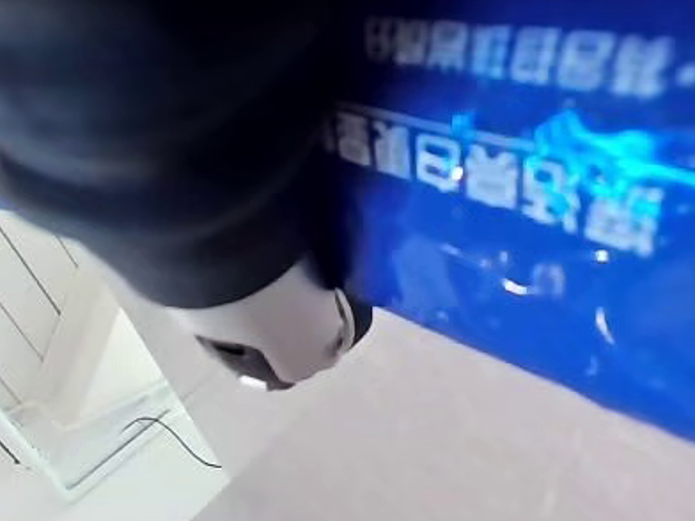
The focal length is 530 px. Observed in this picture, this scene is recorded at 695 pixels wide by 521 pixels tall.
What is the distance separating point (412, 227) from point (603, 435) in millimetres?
645

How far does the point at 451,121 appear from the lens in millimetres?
59

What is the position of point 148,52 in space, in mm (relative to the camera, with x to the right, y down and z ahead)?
(-18, -19, 50)

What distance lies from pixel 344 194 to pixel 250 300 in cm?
2.1

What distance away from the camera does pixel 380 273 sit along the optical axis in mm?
75

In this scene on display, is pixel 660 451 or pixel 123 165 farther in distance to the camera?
pixel 660 451

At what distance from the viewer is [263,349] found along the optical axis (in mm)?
90

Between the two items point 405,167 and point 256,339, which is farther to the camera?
point 256,339

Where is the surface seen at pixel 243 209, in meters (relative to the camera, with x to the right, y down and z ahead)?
(-0.012, -0.006, 0.067)

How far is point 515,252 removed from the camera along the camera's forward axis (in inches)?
2.38

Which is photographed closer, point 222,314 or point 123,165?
point 123,165

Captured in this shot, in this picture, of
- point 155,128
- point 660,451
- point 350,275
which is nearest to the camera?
point 155,128

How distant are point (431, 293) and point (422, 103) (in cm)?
2.5

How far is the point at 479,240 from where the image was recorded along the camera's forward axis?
6.2 centimetres

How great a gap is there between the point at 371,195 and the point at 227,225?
18 millimetres

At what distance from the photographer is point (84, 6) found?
0.046m

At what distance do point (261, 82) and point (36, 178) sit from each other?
2.8 cm

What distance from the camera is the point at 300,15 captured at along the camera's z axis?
0.057m

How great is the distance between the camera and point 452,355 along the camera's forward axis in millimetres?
707

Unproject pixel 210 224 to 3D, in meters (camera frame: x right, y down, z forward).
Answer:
(-0.016, -0.004, 0.066)

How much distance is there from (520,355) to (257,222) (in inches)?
1.47

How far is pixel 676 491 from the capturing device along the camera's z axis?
580mm

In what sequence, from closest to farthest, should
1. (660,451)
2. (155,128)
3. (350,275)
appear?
(155,128) < (350,275) < (660,451)
